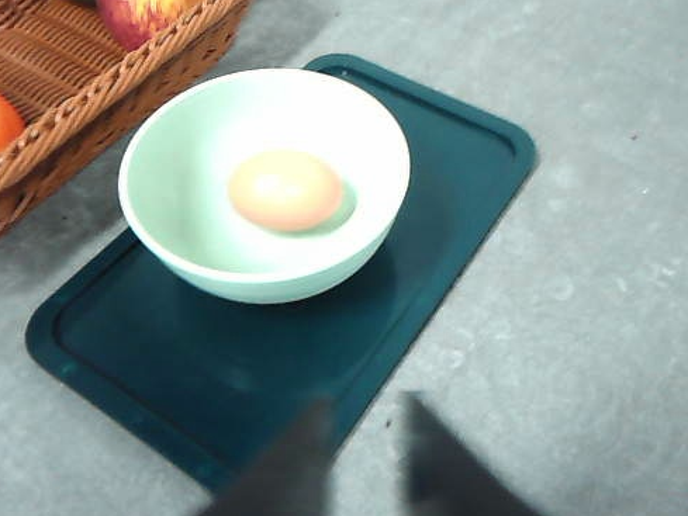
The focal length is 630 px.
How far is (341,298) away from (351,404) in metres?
0.059

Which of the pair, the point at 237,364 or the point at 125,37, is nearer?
the point at 237,364

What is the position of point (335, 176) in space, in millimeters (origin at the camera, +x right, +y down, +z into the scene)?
(-4, -43, 337)

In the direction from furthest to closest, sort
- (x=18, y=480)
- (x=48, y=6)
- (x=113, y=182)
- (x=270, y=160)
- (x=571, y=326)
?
1. (x=48, y=6)
2. (x=113, y=182)
3. (x=270, y=160)
4. (x=571, y=326)
5. (x=18, y=480)

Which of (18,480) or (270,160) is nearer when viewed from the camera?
(18,480)

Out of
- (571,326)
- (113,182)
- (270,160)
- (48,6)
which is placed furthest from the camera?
(48,6)

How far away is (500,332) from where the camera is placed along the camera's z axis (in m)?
0.317

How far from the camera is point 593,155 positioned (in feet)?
1.260

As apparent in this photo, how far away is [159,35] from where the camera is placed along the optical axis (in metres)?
0.359

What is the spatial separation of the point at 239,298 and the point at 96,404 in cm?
8.2

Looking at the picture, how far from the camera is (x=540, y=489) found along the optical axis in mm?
273

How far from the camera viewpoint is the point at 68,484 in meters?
0.281

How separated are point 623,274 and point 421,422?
0.852 ft

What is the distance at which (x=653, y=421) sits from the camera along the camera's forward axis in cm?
28.9

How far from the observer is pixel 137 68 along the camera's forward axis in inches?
13.68

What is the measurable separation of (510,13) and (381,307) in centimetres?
26.9

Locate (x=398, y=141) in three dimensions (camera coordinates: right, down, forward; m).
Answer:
(0.026, -0.056, 0.305)

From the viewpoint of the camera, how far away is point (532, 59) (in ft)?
1.430

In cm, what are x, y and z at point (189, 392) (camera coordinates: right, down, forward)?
(-7.2, 6.3, 30.0)

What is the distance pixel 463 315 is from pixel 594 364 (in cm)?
6.7

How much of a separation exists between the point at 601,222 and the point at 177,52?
258 mm

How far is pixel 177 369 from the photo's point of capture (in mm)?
308

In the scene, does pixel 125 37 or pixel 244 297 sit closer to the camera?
pixel 244 297
